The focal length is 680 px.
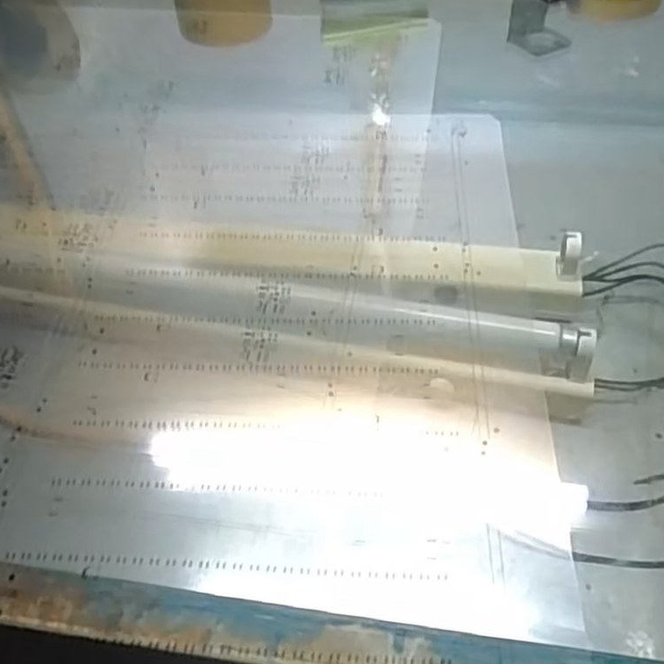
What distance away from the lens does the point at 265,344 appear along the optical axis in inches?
13.42

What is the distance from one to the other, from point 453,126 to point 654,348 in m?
0.251

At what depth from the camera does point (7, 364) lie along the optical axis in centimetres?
33.7

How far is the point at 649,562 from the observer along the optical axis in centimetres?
43.1

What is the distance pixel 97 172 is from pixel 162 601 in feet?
0.944

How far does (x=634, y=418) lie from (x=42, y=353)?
41.0cm

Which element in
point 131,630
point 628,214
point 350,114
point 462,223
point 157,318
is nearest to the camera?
point 131,630

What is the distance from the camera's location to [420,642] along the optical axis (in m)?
0.250

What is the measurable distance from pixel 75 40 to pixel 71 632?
66.7cm

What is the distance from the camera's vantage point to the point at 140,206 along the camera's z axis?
0.413 meters

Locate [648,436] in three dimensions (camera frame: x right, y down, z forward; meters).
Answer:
(0.230, 0.076, 0.497)

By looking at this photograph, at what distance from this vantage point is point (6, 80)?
809 millimetres

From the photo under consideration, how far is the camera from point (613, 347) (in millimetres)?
555

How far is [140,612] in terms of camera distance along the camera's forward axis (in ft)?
0.855

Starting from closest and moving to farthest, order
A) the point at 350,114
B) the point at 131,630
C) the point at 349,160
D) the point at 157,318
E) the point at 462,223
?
the point at 131,630 → the point at 157,318 → the point at 462,223 → the point at 349,160 → the point at 350,114

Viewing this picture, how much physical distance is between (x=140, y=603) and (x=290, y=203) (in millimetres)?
243

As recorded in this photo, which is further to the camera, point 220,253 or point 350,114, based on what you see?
point 350,114

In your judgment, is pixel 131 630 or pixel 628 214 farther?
pixel 628 214

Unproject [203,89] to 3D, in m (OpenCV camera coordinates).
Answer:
(-0.144, -0.268, 0.761)

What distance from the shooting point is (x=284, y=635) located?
0.251m

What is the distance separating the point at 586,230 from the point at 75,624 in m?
0.569

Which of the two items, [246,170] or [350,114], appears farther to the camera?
[350,114]

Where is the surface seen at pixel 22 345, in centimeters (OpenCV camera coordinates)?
(-15.8, 0.7, 34.6)
